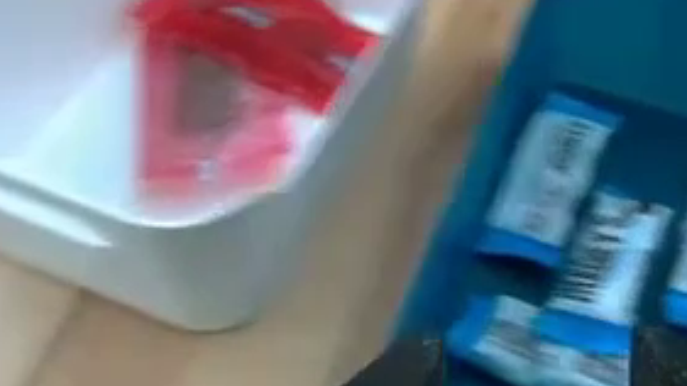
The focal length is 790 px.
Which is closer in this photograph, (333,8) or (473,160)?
(473,160)

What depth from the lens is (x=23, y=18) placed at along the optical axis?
32.6 centimetres

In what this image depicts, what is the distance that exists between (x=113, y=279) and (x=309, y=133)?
0.327ft

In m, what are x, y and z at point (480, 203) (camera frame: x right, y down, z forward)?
(0.055, 0.004, 0.311)

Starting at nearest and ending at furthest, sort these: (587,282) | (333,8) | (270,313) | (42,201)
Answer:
(42,201), (587,282), (270,313), (333,8)

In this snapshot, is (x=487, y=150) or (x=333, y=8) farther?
(x=333, y=8)

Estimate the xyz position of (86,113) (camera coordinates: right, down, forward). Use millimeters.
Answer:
(-105, -33, 352)

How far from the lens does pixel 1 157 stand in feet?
1.091

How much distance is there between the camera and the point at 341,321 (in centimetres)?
29.8

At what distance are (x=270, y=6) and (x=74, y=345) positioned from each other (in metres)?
0.170

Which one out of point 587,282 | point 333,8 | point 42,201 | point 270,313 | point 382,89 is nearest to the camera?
point 42,201

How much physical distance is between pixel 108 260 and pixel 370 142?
0.415ft

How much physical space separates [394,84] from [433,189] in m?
0.053

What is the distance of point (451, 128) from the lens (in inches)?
13.91

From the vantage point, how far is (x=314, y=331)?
0.969 ft

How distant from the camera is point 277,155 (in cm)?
32.9

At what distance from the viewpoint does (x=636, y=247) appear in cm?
28.8

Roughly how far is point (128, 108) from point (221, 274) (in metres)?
0.122

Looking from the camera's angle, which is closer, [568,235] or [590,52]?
[568,235]

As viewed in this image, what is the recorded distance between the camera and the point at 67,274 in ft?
0.986

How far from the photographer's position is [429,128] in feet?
1.161

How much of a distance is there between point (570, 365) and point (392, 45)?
0.144 meters

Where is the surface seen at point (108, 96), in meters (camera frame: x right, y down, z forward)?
(-0.097, -0.041, 0.358)
